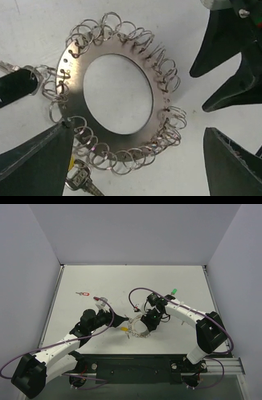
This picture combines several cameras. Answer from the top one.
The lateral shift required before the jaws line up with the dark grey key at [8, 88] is 0.108 m to the left.
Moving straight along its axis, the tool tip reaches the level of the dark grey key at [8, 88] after 0.083 m.
